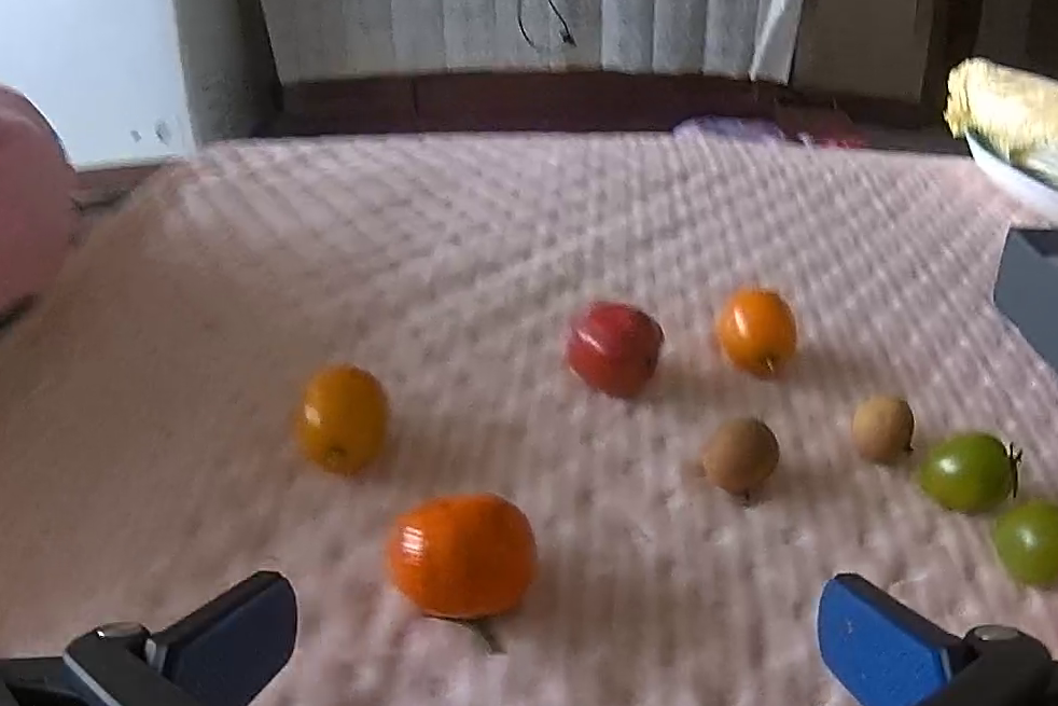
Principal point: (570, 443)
Output the position of the red apple relative to the camera: x, y, z in m, axes x right, y down, z forward. (0.019, -0.016, 0.293)
